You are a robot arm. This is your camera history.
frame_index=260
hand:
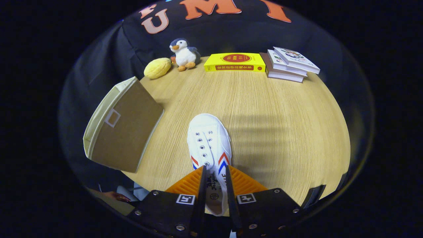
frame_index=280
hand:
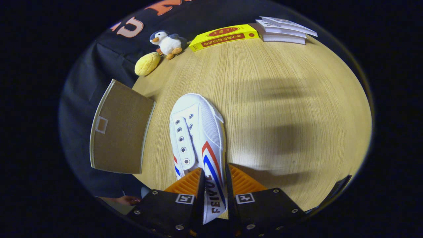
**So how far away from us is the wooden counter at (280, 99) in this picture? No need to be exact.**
150 mm

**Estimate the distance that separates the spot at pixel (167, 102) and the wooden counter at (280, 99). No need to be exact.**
267 mm

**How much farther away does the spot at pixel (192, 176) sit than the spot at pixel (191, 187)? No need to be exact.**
25 mm

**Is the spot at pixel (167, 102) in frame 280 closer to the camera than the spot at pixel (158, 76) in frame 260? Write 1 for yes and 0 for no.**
1

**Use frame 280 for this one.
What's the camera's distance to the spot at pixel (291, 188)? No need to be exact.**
101 mm

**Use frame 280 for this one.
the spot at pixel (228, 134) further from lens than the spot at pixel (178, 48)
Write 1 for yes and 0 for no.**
0

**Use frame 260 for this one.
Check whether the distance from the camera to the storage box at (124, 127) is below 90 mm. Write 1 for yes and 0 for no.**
0

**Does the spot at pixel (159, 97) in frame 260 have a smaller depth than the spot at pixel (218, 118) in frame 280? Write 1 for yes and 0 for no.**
0

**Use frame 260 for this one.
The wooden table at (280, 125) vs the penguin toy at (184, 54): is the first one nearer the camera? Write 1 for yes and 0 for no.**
1

